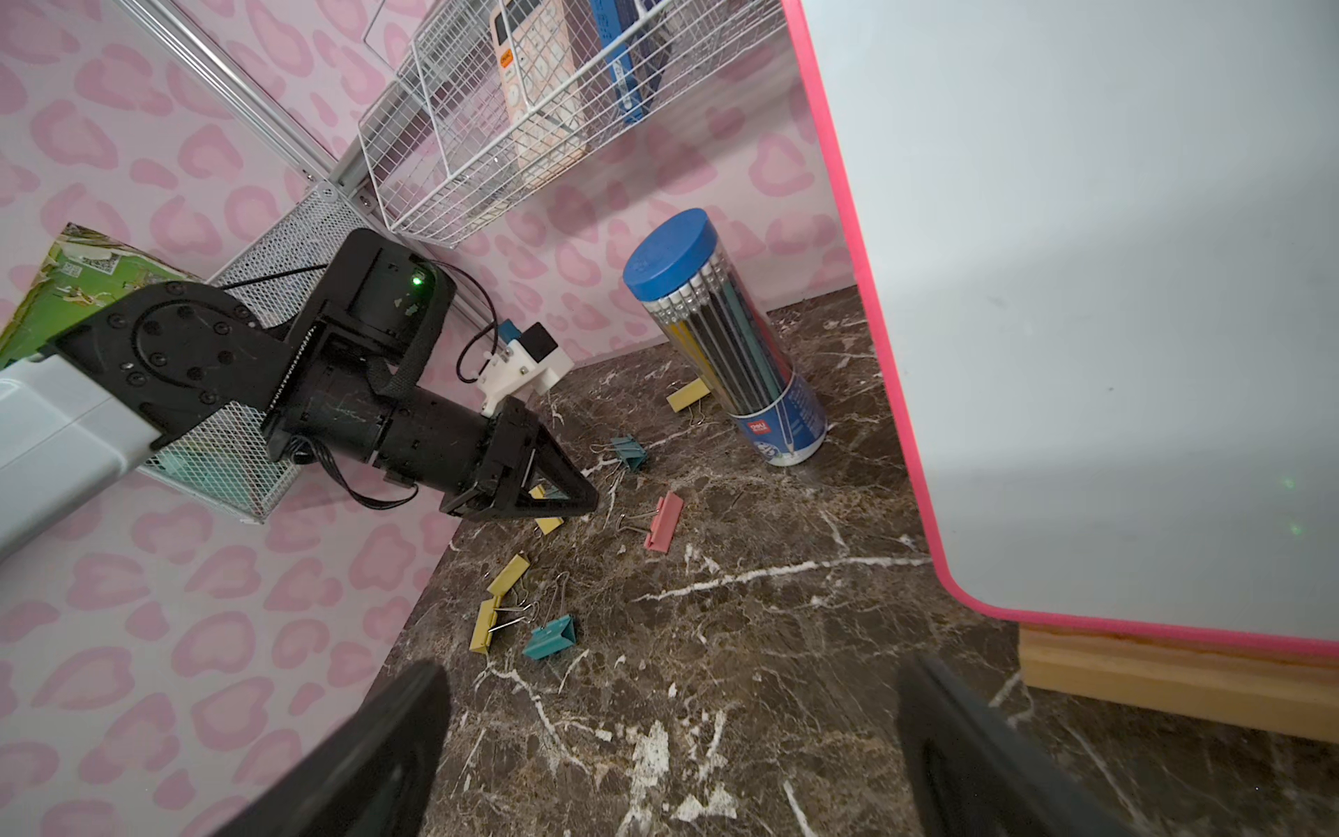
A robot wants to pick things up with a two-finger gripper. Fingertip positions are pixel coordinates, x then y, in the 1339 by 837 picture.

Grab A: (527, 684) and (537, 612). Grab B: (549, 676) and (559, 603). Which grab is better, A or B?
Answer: B

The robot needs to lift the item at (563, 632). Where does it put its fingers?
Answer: [[549, 669], [560, 610]]

